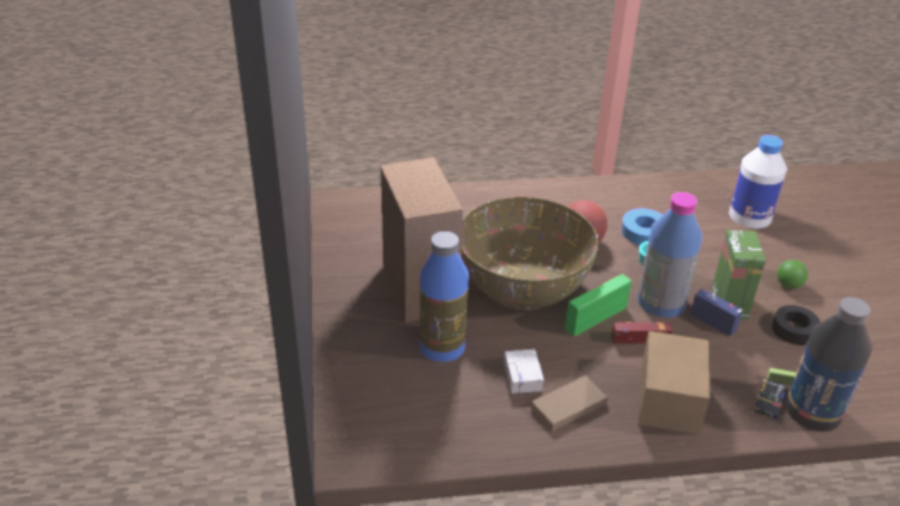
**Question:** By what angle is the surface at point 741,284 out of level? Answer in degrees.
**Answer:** About 90°.

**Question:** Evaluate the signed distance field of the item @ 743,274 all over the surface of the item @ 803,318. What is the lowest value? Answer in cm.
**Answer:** About 3 centimetres.

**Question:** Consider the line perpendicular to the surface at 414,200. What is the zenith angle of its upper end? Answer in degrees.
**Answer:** About 0°.

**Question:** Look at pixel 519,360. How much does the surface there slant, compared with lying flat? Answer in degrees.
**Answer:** About 0°.

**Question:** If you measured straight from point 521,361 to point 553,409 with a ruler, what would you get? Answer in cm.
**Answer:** About 8 centimetres.

